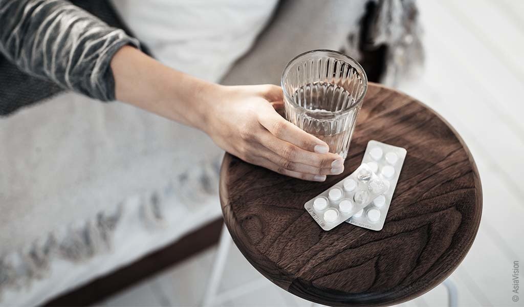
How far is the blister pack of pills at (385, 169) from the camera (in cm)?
57.4
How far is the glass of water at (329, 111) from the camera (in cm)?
56.7
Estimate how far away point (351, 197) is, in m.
0.555
